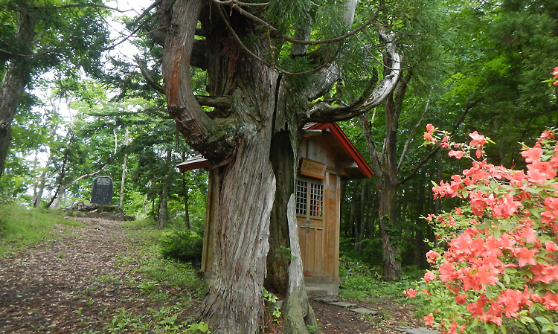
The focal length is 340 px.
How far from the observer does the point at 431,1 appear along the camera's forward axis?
4.20 meters

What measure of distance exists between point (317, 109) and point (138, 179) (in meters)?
10.3

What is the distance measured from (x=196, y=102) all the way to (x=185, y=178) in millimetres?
8886

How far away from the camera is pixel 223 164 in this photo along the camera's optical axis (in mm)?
4523

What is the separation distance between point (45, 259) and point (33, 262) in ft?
1.11

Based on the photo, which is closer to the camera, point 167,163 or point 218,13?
point 218,13

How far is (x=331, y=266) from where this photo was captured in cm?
820

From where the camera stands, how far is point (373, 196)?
54.9ft

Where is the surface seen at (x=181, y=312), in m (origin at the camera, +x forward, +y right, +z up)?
(4.77, -1.34, -2.01)

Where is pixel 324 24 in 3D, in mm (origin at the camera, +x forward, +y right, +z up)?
(4293, 561, 1770)

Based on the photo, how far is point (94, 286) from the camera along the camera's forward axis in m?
6.29

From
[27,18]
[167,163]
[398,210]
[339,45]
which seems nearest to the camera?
[339,45]

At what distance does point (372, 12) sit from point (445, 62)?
217 centimetres

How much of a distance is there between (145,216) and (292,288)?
2191 cm

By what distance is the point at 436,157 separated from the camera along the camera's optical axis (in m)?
13.9

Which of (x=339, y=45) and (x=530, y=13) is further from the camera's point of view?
(x=530, y=13)

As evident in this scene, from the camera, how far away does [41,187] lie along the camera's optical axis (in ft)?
60.4

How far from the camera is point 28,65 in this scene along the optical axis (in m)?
6.02

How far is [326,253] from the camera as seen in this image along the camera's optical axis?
821 cm

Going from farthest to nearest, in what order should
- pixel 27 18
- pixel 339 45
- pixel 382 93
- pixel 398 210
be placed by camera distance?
pixel 398 210, pixel 27 18, pixel 382 93, pixel 339 45

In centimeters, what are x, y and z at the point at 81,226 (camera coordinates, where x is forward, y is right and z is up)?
(1354, -776, -234)

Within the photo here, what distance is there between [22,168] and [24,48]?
46.6 ft

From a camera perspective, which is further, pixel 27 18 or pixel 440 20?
pixel 27 18
